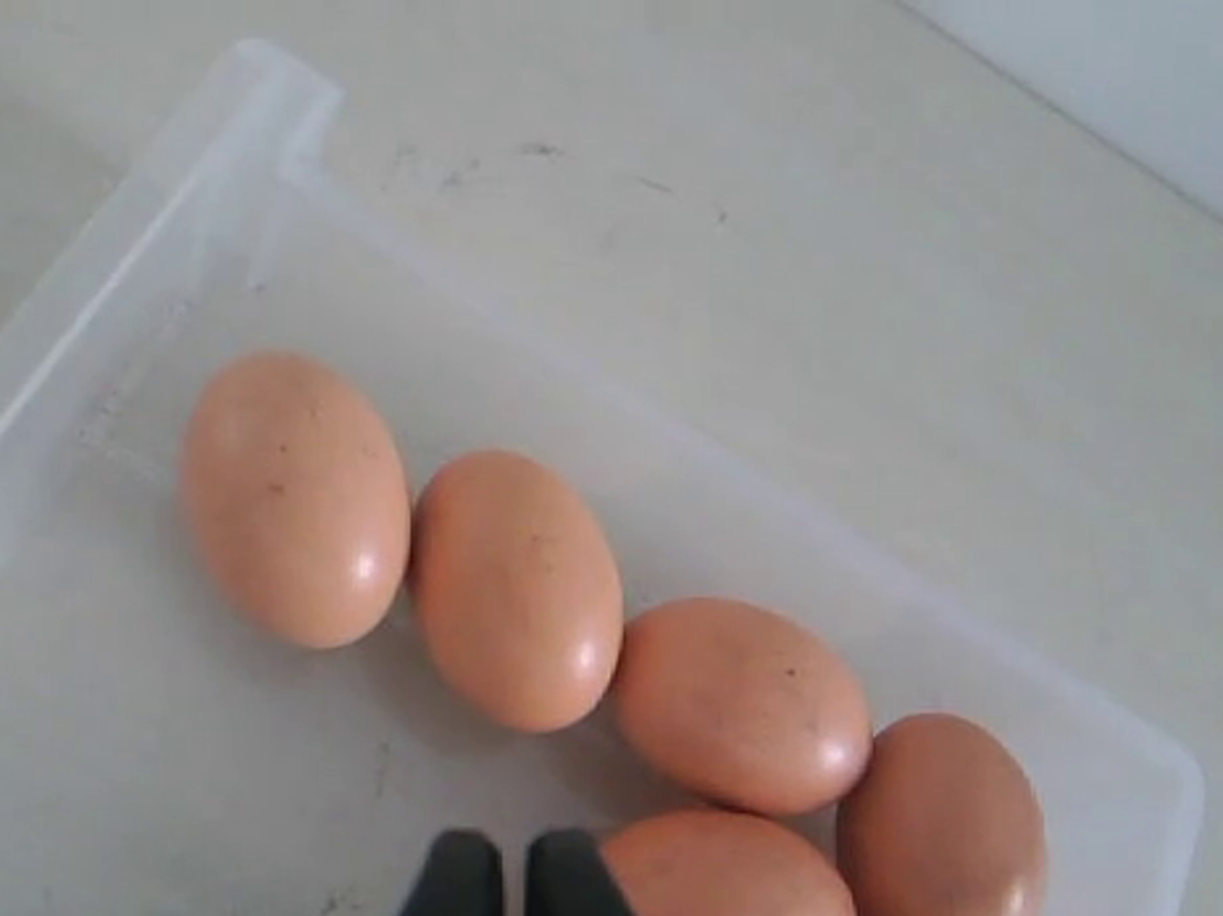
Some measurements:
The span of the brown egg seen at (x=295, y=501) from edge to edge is 1.7 in.
